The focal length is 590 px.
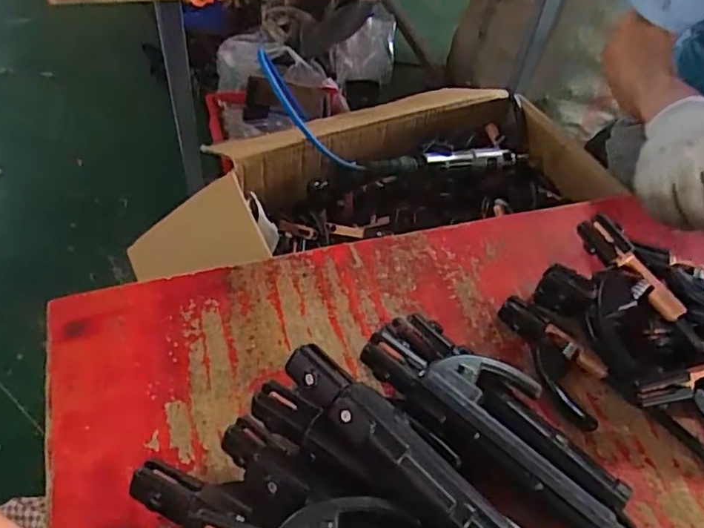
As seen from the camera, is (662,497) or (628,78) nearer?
(662,497)

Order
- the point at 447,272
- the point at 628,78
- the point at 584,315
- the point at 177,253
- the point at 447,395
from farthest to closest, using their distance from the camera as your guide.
1. the point at 177,253
2. the point at 628,78
3. the point at 447,272
4. the point at 584,315
5. the point at 447,395

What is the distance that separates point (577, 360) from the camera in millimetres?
520

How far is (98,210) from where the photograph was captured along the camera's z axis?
1728 mm

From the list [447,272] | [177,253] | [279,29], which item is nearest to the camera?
[447,272]

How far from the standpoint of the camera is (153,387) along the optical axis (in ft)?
1.600

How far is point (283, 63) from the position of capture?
1770mm

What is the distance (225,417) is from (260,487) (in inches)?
4.66

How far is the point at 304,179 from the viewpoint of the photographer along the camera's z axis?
2.829ft

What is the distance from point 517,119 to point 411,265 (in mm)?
454

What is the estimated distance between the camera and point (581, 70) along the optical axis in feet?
4.836

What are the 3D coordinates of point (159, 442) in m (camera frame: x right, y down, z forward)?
(-0.152, 0.141, 0.459)

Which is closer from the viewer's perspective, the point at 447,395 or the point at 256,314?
the point at 447,395

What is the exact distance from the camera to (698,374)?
446mm

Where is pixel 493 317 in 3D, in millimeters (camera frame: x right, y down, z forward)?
(133, 51, 554)

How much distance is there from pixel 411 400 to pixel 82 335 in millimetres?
303

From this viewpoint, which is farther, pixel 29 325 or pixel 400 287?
pixel 29 325

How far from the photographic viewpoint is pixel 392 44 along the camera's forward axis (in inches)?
77.57

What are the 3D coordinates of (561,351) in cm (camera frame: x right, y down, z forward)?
(18.6, 7.8, 52.6)

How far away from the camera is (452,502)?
13.29 inches

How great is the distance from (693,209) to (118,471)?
1.830ft

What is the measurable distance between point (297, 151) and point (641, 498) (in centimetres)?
59.1

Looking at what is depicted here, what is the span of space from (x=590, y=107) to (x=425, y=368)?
4.152 feet
